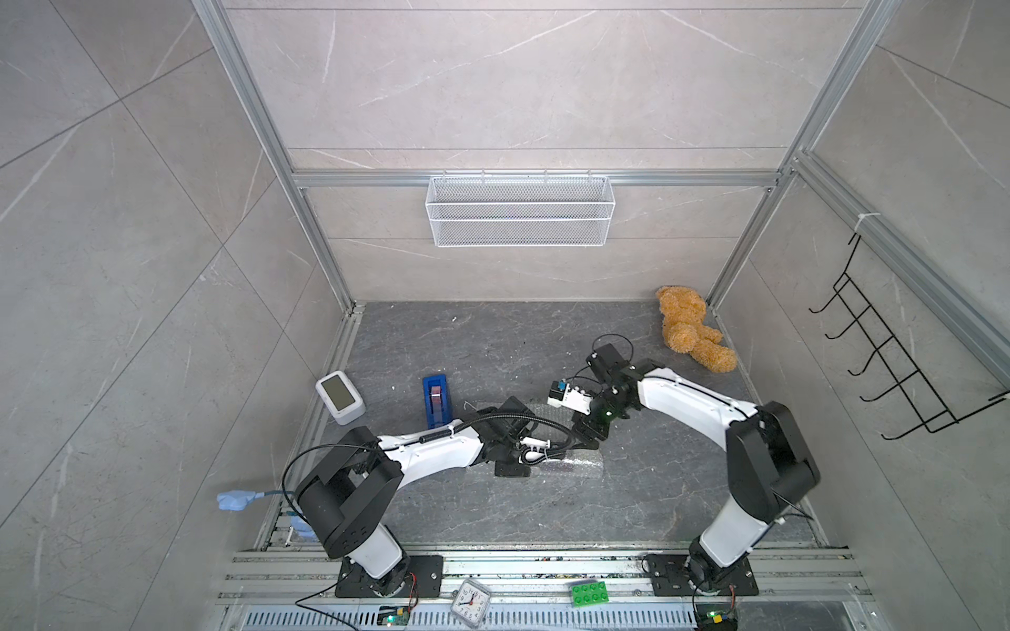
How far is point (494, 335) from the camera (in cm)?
115.0
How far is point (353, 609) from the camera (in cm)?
72.1
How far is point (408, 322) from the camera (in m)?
1.18
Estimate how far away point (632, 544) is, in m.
0.81
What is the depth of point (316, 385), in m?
0.98
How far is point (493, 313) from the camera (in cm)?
120.6
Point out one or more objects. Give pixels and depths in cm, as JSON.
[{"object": "clear bubble wrap sheet", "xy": [583, 462], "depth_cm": 84.2}, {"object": "small white analog clock", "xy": [471, 600], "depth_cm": 70.8}, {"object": "white digital timer", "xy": [341, 398], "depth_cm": 96.4}, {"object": "green toy brick", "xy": [593, 593], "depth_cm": 70.1}, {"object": "tan teddy bear", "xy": [679, 324], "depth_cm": 96.9}]
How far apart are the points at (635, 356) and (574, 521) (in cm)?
49.1
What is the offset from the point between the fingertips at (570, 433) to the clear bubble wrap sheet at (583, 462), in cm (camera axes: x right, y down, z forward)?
2.3, 5.6, -3.3
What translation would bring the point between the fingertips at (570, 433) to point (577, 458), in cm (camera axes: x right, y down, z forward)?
1.2, 4.7, -2.9
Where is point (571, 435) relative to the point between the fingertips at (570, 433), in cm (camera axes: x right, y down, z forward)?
-0.9, -1.5, -7.6
